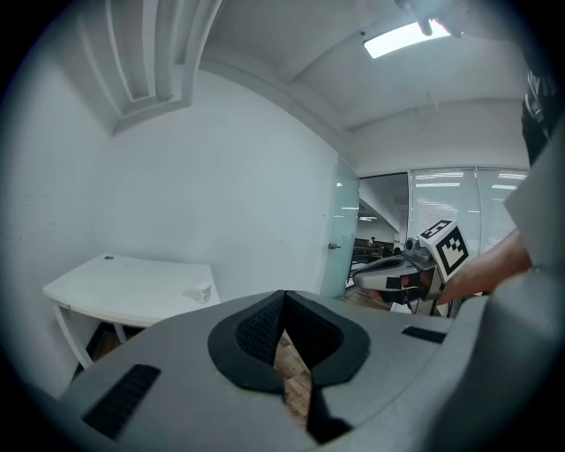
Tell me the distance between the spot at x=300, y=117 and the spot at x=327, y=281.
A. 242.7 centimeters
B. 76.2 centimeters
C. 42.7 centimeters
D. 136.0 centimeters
A
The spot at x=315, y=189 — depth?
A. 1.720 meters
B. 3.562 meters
A
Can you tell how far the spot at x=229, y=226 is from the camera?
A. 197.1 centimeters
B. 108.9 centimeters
B
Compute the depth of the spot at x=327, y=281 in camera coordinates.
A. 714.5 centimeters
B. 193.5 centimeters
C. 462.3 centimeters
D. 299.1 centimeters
B
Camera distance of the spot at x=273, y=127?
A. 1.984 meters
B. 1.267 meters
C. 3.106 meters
B
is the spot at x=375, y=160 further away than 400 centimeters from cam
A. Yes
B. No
B
